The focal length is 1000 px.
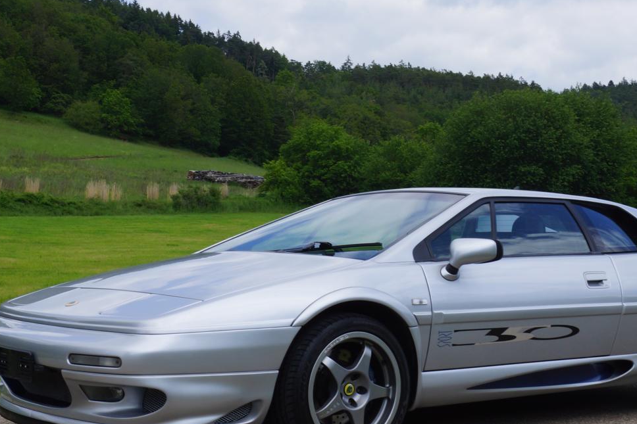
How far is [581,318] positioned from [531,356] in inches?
16.0

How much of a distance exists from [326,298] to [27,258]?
756 inches

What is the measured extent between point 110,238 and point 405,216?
2578cm

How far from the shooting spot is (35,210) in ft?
136

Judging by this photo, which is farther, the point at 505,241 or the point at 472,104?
the point at 472,104

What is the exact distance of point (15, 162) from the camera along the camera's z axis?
7219 centimetres

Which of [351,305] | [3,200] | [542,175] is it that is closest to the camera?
[351,305]

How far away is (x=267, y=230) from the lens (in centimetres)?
597

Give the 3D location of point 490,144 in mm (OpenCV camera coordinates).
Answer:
(12737, -5009, 73470)

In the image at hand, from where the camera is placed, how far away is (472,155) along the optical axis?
7468 cm

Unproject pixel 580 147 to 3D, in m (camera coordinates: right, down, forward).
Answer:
(19.14, -4.71, 72.44)

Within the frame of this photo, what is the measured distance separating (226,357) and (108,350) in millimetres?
496

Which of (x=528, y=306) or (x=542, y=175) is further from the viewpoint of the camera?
(x=542, y=175)

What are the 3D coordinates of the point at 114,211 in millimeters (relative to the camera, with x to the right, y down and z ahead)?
(-9083, -22, 44857)

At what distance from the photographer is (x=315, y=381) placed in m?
4.52

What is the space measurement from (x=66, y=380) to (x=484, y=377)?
209cm

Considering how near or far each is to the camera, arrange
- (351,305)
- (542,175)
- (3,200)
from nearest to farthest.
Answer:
(351,305), (3,200), (542,175)

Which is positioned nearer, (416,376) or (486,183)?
(416,376)

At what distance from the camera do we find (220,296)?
450cm

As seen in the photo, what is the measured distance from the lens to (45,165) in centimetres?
7199

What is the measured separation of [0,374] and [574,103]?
246 feet

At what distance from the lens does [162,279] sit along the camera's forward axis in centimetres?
497

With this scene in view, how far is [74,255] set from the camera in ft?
77.6
